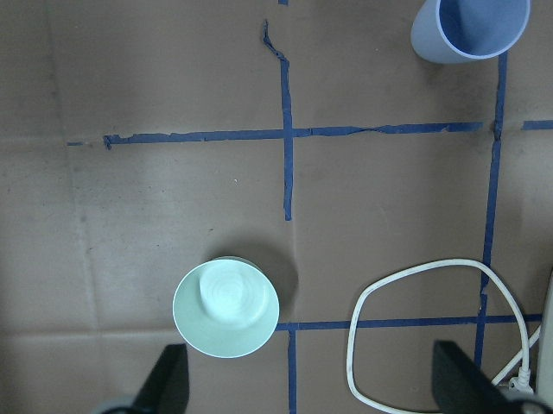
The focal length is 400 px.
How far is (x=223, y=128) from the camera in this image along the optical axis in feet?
1.465

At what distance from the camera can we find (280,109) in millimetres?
443

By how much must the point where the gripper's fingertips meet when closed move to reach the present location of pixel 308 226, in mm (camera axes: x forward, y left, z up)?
(311, -20, 34)

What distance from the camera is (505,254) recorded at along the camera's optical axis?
47.9 cm

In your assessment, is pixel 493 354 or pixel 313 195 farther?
pixel 493 354

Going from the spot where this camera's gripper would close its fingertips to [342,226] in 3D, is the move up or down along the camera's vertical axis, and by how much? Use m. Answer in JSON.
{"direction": "up", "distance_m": 0.034}

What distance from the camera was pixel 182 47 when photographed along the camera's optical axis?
0.428 metres

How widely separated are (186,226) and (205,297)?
9.2 cm

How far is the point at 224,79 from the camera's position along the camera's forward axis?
435 millimetres

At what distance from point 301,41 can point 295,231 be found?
21.2cm

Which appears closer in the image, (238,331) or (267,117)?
(267,117)

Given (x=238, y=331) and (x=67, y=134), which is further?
(x=238, y=331)

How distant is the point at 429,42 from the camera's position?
374 millimetres

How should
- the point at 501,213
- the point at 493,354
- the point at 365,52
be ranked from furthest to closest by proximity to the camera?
the point at 493,354 > the point at 501,213 > the point at 365,52

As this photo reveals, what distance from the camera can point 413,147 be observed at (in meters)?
0.452

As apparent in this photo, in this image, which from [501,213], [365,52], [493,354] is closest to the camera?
[365,52]

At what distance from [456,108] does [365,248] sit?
189 millimetres

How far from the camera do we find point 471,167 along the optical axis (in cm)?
45.7

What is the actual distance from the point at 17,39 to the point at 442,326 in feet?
1.939

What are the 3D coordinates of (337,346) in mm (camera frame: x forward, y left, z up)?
(504, -70, -180)

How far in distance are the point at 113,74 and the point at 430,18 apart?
325 millimetres

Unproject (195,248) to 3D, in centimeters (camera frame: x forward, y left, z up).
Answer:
(47.6, 10.3, -5.3)

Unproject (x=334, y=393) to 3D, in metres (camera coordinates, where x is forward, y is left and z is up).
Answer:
(0.519, -0.069, -0.247)

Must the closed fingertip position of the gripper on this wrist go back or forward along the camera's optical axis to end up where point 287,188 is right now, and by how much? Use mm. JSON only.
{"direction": "forward", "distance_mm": 302}

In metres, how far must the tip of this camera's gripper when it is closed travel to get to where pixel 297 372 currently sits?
0.385

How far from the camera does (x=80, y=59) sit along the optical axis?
0.430 metres

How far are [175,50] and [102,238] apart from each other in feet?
0.764
